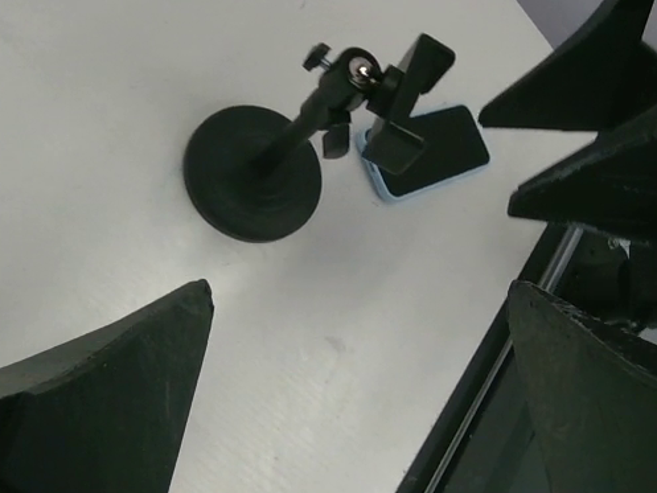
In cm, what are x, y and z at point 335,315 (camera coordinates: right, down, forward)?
(0.6, 5.6, 42.9)

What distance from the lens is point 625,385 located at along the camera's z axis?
0.261 ft

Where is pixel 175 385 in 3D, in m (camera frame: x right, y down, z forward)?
(-0.036, 0.032, 0.125)

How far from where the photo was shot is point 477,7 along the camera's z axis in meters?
0.595

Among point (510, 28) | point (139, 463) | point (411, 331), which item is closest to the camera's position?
point (139, 463)

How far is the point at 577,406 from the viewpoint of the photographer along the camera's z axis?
0.323 ft

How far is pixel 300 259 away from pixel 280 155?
0.092m

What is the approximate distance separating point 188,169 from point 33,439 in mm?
331

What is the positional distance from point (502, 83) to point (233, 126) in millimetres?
342

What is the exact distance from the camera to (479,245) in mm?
517

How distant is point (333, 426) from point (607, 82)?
0.306m

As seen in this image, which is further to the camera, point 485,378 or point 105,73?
point 485,378

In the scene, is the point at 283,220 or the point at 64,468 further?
the point at 283,220

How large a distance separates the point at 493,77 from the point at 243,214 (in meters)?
0.357

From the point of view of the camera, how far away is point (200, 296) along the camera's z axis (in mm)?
143

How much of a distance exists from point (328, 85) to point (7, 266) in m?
0.229

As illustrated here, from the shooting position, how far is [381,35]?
20.30 inches

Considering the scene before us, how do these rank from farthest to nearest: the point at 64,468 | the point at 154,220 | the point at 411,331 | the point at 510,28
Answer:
the point at 510,28 → the point at 411,331 → the point at 154,220 → the point at 64,468

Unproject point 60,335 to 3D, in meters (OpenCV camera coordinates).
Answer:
(-0.169, 0.056, 0.339)

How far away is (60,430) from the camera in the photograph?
80mm

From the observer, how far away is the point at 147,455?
0.361ft

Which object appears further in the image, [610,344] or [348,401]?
[348,401]

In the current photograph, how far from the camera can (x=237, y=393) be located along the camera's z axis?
38.0cm
